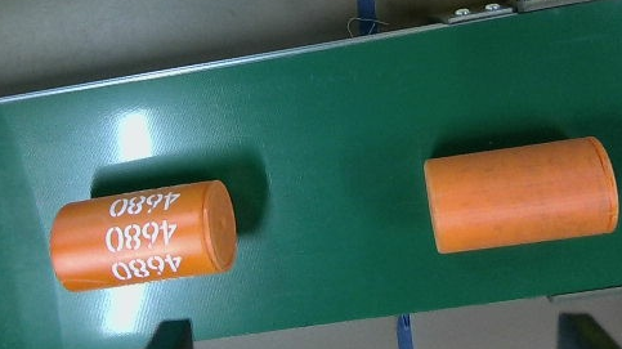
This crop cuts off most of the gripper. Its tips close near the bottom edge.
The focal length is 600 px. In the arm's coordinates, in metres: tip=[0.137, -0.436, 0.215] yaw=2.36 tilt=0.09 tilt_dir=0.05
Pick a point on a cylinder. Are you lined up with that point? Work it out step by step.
Cylinder: at (551, 191)
Where the gripper would land: (369, 180)
Offset right in the picture: about 0.083 m
Offset up in the picture: about 0.004 m
Picture right, in the arm's axes = (cos(yaw), sin(yaw)) = (cos(2.36), sin(2.36)) = (-0.710, 0.704)
Picture up, in the arm's axes = (-sin(yaw), cos(yaw)) = (-0.704, -0.710)
Move = offset right * picture right + offset up * picture up = 0.083 * (-0.710, 0.704) + 0.004 * (-0.704, -0.710) = (-0.062, 0.056) m
New position = tip + move = (0.137, -0.436) + (-0.062, 0.056) = (0.075, -0.380) m
Distance to move = sqrt((-0.062)^2 + 0.056^2) = 0.084 m
Lined up (within 0.02 m)? 0.084 >= 0.02, so no
